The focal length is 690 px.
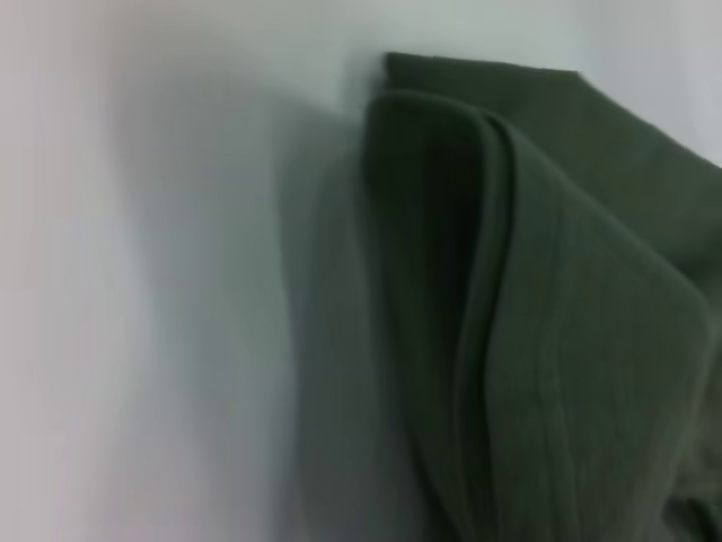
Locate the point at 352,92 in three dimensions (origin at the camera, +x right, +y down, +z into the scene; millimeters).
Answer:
(0, -62, 232)

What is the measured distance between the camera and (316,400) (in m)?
0.20

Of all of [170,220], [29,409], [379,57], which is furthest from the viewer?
[379,57]

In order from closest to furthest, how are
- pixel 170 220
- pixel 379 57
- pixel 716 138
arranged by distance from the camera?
pixel 170 220, pixel 379 57, pixel 716 138

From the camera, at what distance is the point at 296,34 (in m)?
0.22

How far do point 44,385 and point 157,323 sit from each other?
3.0 centimetres

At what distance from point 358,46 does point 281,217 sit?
0.07 meters

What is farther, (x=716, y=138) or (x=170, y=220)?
(x=716, y=138)

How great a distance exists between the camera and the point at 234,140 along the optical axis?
197mm

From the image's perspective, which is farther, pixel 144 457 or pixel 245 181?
pixel 245 181

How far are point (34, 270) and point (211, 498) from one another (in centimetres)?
7.1

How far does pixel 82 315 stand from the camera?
0.16 m

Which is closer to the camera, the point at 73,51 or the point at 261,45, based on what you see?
the point at 73,51

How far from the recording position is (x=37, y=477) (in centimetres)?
15.1

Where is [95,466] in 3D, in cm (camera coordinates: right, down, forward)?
(-5.9, 4.4, 15.9)

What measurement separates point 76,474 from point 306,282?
0.268ft

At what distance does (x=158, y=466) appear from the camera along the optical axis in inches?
6.64

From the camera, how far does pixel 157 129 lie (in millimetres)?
182

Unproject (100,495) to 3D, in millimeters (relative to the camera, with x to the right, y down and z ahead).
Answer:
(-58, 50, 159)

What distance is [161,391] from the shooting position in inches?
6.77

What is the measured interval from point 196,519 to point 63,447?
3.8cm

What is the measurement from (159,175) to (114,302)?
1.41 inches

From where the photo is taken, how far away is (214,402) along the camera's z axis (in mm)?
181
